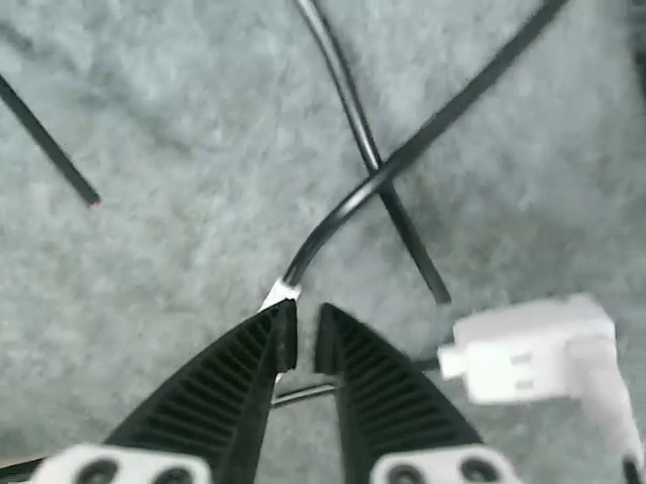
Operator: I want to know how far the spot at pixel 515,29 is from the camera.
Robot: 12.8 centimetres
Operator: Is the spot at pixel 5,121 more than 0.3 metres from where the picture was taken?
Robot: No
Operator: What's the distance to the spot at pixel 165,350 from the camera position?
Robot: 17.8 centimetres
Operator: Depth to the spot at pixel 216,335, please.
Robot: 17.5 centimetres
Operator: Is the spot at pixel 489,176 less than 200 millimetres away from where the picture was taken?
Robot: Yes
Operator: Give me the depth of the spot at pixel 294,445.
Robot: 19.9 centimetres
